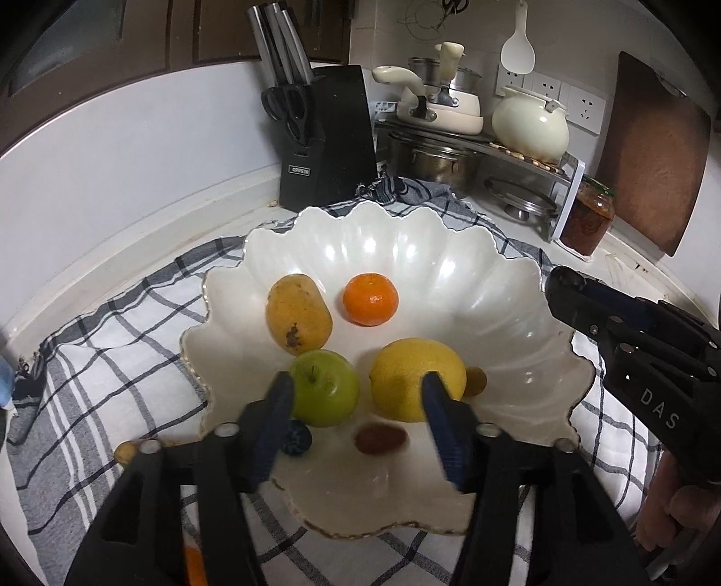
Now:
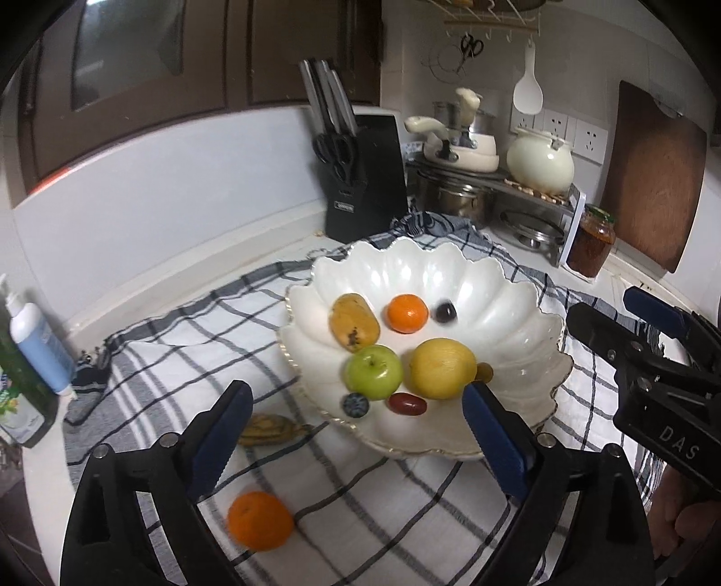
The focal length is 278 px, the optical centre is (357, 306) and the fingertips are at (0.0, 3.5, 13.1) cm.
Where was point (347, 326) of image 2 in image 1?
[285, 321]
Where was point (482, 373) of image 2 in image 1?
[473, 382]
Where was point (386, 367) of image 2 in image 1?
[333, 384]
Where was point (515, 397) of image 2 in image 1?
[517, 414]
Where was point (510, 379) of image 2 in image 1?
[512, 389]
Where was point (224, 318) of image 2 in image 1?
[153, 312]
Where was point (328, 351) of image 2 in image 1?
[262, 355]
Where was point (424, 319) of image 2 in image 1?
[393, 307]
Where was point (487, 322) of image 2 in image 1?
[476, 309]
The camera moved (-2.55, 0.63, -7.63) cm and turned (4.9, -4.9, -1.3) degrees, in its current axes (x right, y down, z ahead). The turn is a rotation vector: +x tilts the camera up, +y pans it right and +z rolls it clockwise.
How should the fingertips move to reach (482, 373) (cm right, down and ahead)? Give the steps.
Match in image 1: (473, 382)
Lens distortion: small
With the camera's turn undone = (473, 382) rotated by (-4.9, 4.9, 1.3) degrees = (504, 415)
Parallax in y = 415 − 373 = 42 px
Pixels from centre = 415 − 306 = 109 px
Depth = (focal length × move down − pixels from centre × move ahead) ÷ parallax = (278 × 0.63 − 109 × (-7.63)) ÷ 42 = (175.14 − (-831.67)) ÷ 42 = 1006.81 ÷ 42 = 24.0 cm
Right of the camera ≈ 11.9 cm
Down from the camera ≈ 6.3 cm
From the fingertips = (right, down, depth) − fingertips = (11.9, 6.3, 24.0) − (0.0, 3.5, 13.1) = (11.9, 2.8, 10.9) cm
Between the fingers? no
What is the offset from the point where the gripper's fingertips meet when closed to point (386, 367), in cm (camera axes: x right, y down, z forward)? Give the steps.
Match in image 1: (333, 384)
Lens distortion: small
With the camera's turn undone = (333, 384) rotated by (-4.9, 4.9, 1.3) degrees = (354, 410)
Parallax in y = 410 − 367 = 43 px
Pixels from centre = 410 − 306 = 104 px
Depth = (focal length × move down − pixels from centre × move ahead) ÷ parallax = (278 × 0.63 − 104 × (-7.63)) ÷ 43 = (175.14 − (-793.52)) ÷ 43 = 968.66 ÷ 43 = 22.5 cm
Right of the camera ≈ 2.4 cm
Down from the camera ≈ 5.1 cm
From the fingertips = (right, down, depth) − fingertips = (2.4, 5.1, 22.5) − (0.0, 3.5, 13.1) = (2.4, 1.6, 9.4) cm
Between the fingers? no
